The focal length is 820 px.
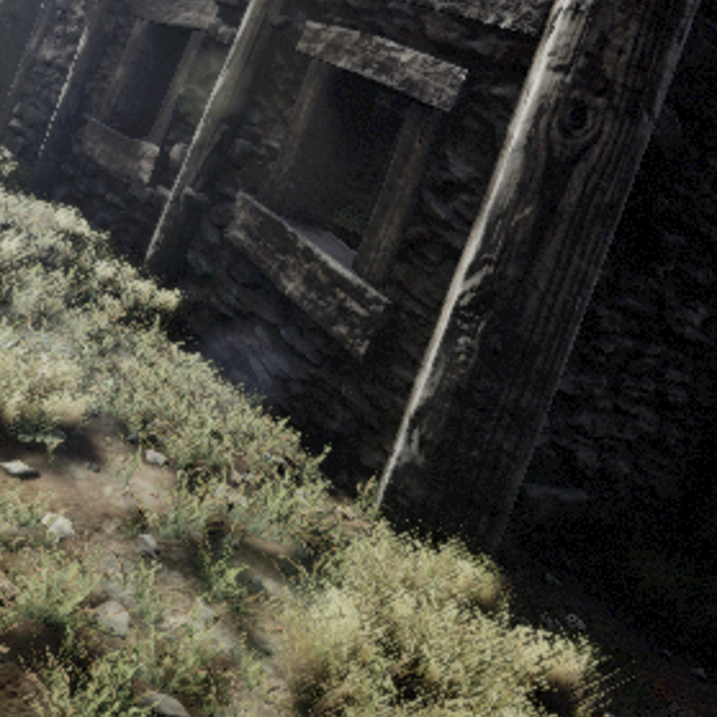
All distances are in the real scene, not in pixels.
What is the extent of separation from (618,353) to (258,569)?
7.89ft

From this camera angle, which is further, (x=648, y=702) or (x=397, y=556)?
(x=648, y=702)

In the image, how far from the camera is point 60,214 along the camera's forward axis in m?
6.19

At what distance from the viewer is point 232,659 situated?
251 cm

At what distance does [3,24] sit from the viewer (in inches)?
348

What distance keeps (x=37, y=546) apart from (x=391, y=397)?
72.3 inches

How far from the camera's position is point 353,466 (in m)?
4.00

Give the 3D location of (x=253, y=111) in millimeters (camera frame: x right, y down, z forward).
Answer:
(-673, -1579, 5049)

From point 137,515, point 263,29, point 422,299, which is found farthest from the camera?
point 263,29

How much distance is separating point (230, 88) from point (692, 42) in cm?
264

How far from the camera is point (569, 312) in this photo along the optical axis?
354 centimetres

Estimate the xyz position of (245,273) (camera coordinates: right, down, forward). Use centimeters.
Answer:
(-67, -51, 478)

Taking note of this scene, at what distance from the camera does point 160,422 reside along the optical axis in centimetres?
369

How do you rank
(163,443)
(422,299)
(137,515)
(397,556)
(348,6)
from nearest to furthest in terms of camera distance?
(137,515) → (397,556) → (163,443) → (422,299) → (348,6)

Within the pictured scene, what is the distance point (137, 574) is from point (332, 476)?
1.54 metres

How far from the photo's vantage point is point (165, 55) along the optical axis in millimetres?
6361

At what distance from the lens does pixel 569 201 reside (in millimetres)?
3431

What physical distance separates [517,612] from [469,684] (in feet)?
2.46

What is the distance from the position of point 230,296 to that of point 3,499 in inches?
97.8

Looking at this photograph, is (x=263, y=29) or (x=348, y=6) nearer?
(x=348, y=6)

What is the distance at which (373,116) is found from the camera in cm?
1629

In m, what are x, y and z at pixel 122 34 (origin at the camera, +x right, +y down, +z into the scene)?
(-2.03, -2.78, 6.53)
